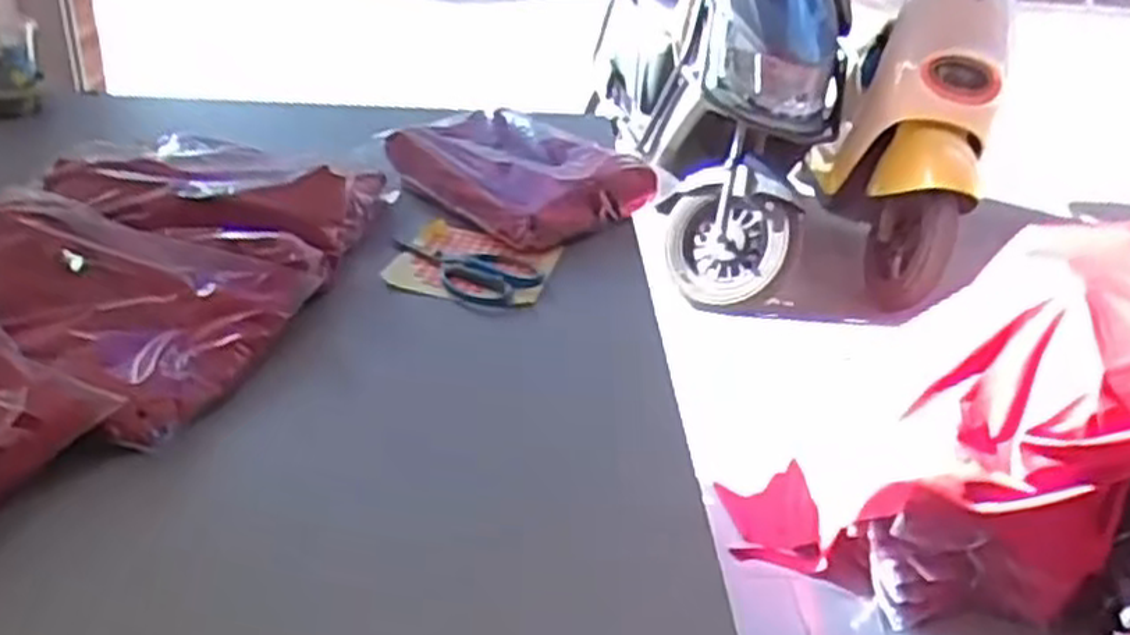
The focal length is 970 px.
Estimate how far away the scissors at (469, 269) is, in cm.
98.0
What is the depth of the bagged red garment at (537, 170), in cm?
114.5
